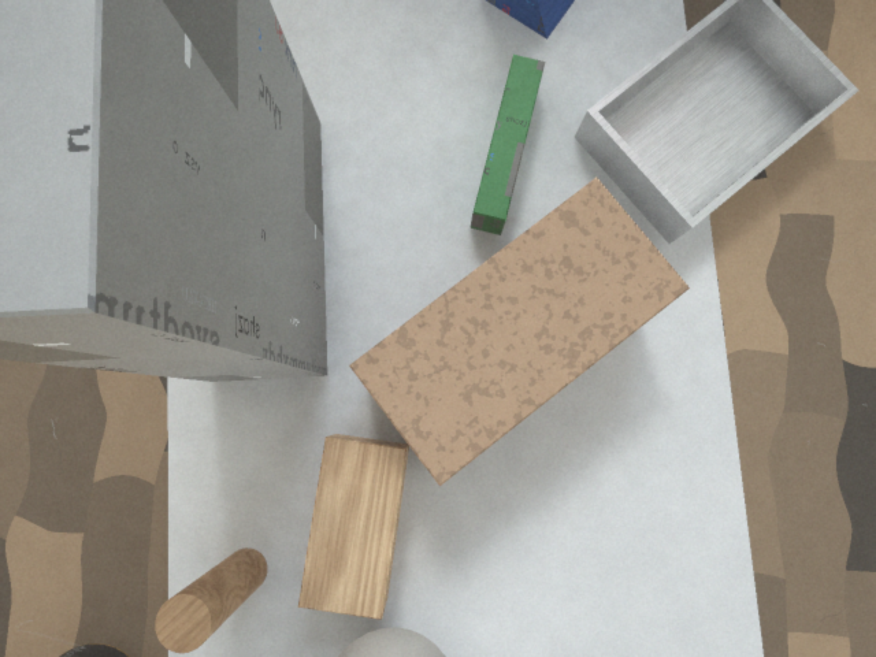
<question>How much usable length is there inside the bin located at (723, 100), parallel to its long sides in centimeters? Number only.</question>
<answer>10.2</answer>
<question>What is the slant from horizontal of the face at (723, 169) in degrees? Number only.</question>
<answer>0</answer>
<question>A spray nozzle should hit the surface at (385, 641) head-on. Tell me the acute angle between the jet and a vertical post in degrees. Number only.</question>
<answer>78</answer>
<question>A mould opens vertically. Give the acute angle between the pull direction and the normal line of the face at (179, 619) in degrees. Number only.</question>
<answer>0</answer>
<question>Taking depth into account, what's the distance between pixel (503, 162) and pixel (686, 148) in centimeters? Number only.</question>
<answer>10.3</answer>
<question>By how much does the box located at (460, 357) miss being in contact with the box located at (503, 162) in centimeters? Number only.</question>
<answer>1.5</answer>
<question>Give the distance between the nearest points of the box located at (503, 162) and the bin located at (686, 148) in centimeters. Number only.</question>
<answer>2.5</answer>
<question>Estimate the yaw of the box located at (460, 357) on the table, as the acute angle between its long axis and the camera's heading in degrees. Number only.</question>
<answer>53</answer>
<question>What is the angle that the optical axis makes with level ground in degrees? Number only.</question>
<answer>83</answer>
